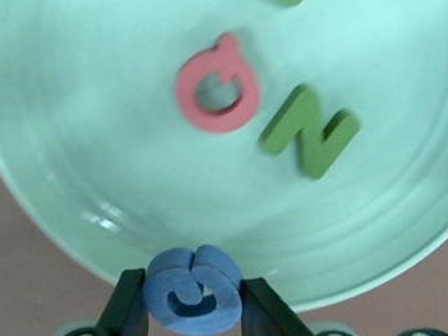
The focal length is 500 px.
Input: Please work out how wide the small blue letter seen at (192, 292) is.
Output: Maybe 0.028 m.
Input: Give the depth of the small blue letter seen at (192, 292) relative to the camera.
Output: 0.146 m from the camera.
